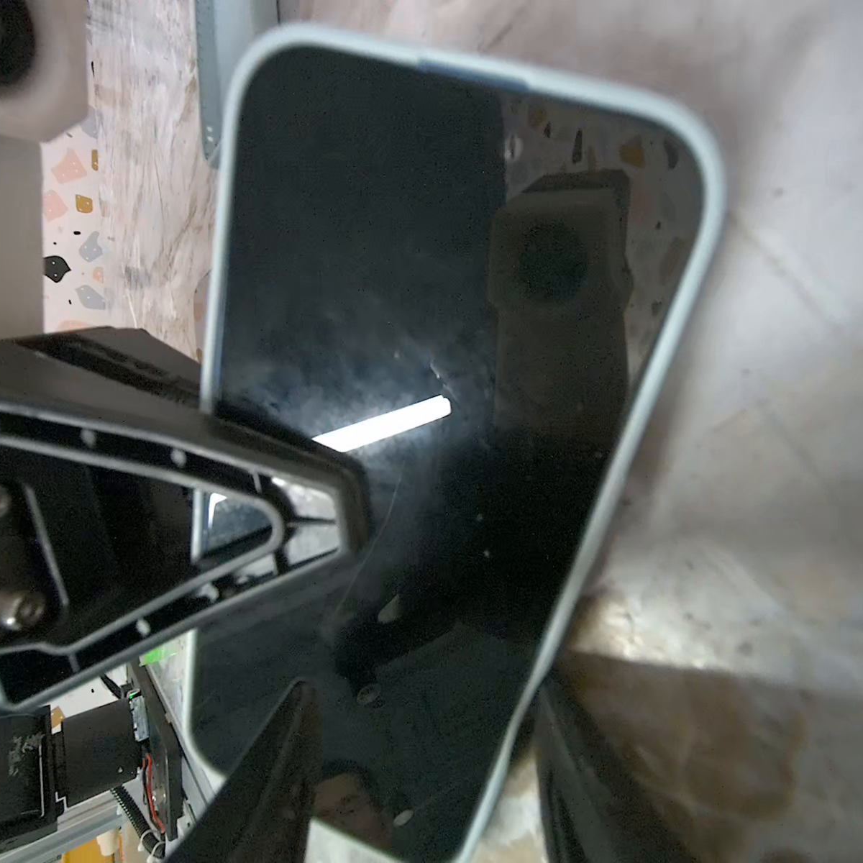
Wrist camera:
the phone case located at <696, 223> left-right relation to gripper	right
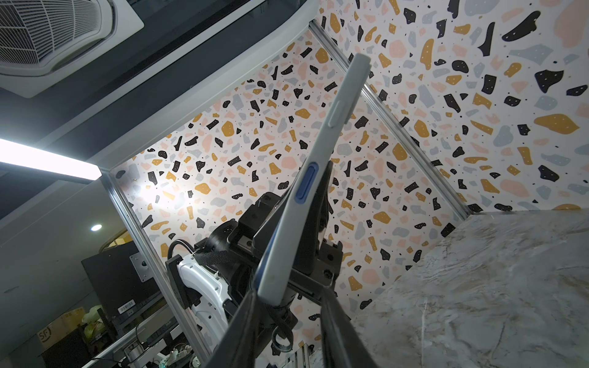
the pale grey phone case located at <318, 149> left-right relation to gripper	right
